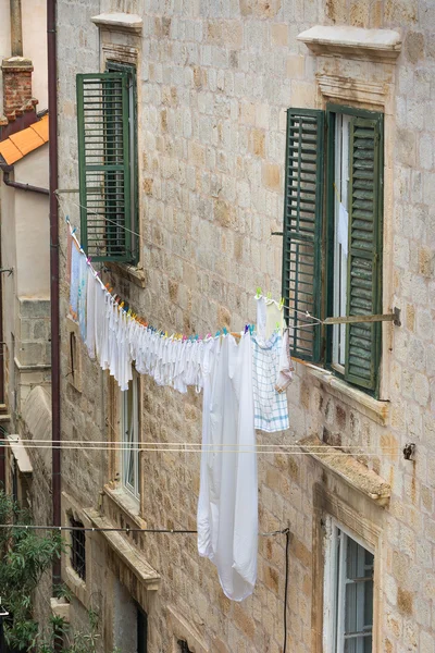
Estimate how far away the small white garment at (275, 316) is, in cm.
1038.3
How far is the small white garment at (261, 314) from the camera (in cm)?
1043.8
